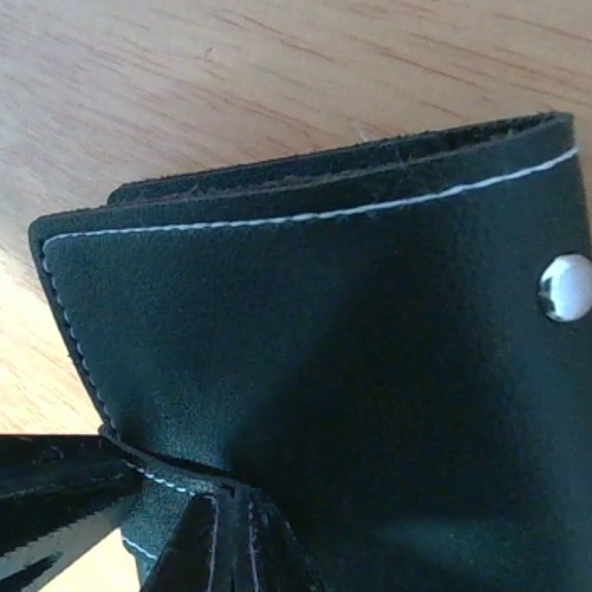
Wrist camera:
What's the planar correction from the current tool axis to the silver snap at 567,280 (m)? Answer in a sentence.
To point right at the silver snap at 567,280, I need to shift 0.032 meters right and 0.045 meters up.

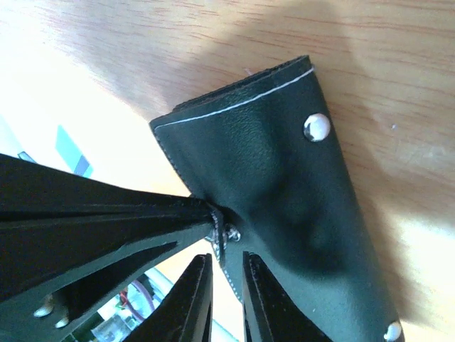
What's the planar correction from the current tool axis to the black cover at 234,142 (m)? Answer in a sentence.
To point right at the black cover at 234,142, I need to shift 0.002 meters right and 0.045 meters up.

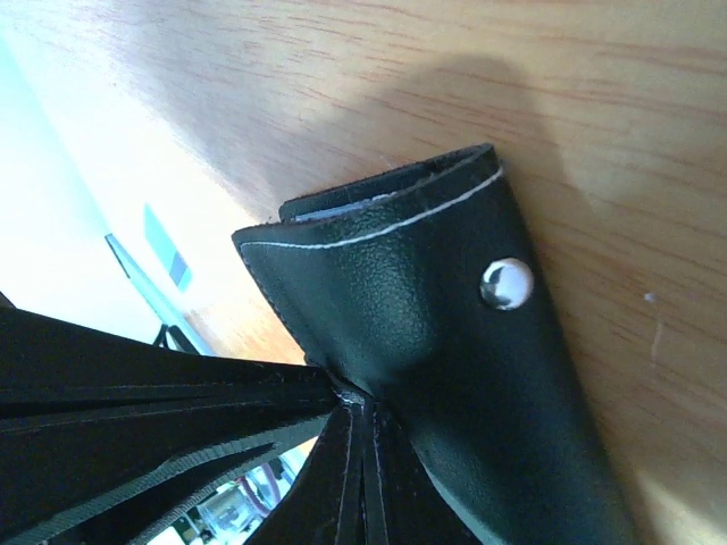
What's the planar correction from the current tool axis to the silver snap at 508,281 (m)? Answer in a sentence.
To point right at the silver snap at 508,281, I need to shift 0.018 meters right and 0.046 meters up.

